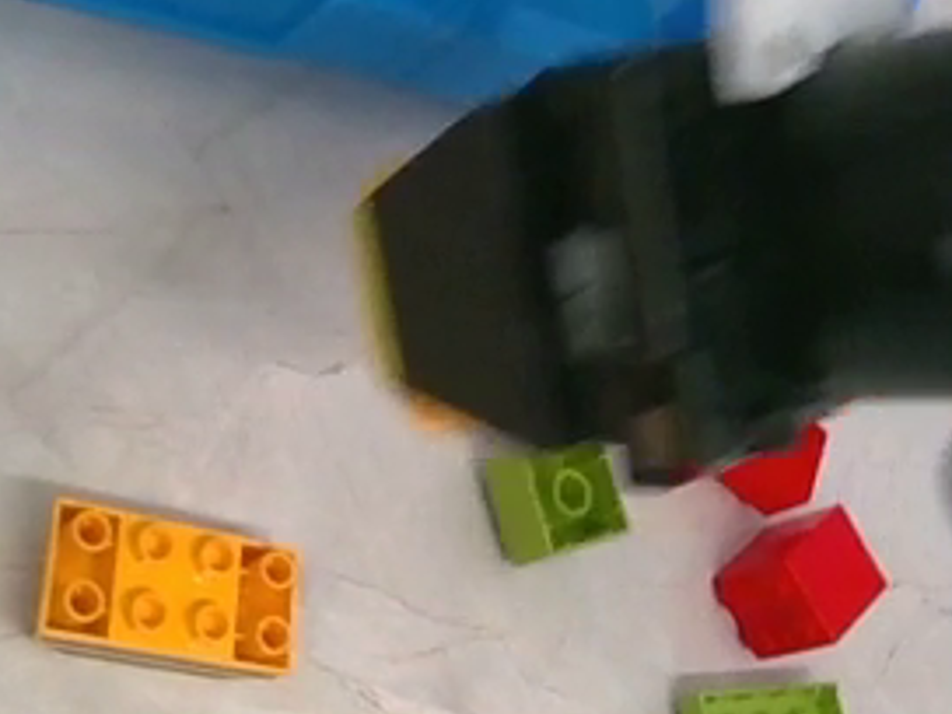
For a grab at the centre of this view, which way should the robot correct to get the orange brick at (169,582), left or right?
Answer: Left.
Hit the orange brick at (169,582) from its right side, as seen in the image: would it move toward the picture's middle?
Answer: No.
